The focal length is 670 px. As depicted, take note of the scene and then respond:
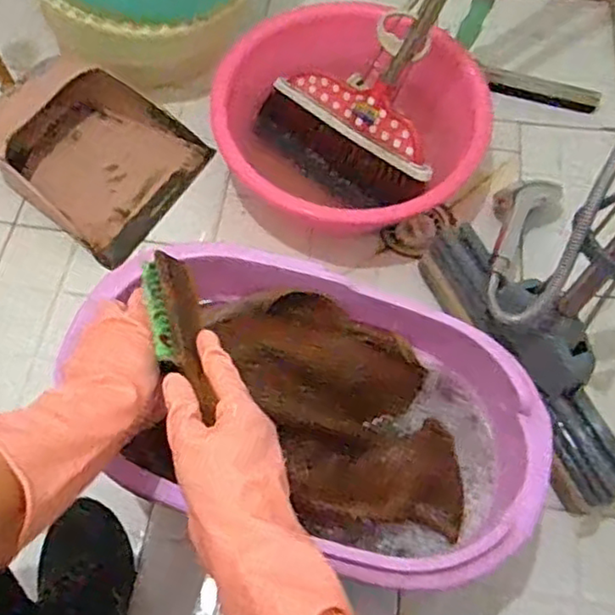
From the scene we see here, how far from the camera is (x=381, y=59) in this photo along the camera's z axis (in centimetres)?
97.9

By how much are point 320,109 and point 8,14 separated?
88.5cm

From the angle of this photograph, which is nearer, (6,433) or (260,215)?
(6,433)

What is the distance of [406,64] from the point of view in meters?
0.932

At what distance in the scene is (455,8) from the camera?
1190 millimetres

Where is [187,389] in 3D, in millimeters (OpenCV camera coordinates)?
(-90, 61, 494)

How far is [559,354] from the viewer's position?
0.774m

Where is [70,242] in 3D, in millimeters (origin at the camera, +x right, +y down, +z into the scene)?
(-361, -99, 1003)

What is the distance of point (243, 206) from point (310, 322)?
17.13 inches

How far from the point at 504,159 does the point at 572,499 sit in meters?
0.570

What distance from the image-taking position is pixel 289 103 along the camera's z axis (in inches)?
39.69

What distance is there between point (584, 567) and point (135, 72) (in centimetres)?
96.1

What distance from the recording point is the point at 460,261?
37.85 inches

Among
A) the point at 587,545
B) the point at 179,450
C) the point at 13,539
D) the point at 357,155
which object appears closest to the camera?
the point at 13,539

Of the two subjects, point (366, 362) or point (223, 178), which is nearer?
point (366, 362)

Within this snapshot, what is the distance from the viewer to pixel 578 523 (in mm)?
813

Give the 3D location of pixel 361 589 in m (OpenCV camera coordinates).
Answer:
(0.064, 0.334, 0.790)

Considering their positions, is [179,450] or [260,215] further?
[260,215]

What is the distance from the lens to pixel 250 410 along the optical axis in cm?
48.6

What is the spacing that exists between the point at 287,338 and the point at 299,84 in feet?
1.635

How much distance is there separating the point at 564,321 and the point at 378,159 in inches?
14.09

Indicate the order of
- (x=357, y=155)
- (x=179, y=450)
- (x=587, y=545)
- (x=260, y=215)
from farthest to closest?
(x=260, y=215) > (x=357, y=155) > (x=587, y=545) > (x=179, y=450)

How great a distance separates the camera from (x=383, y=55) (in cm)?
97.5
